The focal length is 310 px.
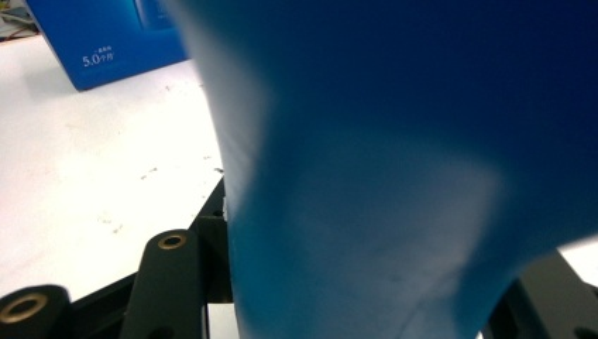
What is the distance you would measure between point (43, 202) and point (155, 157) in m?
0.088

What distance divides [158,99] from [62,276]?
0.209m

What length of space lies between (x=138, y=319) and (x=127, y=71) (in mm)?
395

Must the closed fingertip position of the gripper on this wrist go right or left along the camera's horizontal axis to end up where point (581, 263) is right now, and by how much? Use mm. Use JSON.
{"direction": "right", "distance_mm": 174}

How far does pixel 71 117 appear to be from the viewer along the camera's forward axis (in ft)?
1.041

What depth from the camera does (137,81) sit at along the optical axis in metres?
0.374

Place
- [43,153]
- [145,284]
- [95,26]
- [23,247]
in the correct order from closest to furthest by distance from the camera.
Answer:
[145,284] → [23,247] → [43,153] → [95,26]

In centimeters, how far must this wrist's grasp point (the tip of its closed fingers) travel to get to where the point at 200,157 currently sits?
18.6

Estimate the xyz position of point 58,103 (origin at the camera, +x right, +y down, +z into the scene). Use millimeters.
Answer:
(-268, -72, 339)

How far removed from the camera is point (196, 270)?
67 mm

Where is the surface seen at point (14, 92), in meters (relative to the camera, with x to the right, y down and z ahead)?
(-0.333, -0.090, 0.358)

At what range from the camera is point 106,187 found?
246 millimetres

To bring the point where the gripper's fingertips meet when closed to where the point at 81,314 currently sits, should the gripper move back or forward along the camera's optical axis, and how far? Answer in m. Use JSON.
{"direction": "back", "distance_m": 0.049}

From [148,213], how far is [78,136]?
13.9 cm

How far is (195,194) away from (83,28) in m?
0.240

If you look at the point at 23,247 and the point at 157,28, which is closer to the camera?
the point at 23,247

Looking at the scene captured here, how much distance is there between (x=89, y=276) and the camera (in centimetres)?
19.2

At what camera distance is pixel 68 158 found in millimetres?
271

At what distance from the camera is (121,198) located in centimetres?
23.8

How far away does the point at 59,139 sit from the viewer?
292 millimetres

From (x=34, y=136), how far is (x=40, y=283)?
0.178m

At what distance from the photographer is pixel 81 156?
27.3cm

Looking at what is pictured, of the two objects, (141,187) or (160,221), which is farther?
(141,187)

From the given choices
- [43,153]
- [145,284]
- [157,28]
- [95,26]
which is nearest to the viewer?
[145,284]

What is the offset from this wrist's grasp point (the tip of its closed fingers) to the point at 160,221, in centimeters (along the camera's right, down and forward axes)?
(-10.9, 3.1, 11.0)

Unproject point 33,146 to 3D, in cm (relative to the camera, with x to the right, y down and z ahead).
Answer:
(-24.9, -2.1, 28.5)

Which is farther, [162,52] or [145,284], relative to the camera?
[162,52]
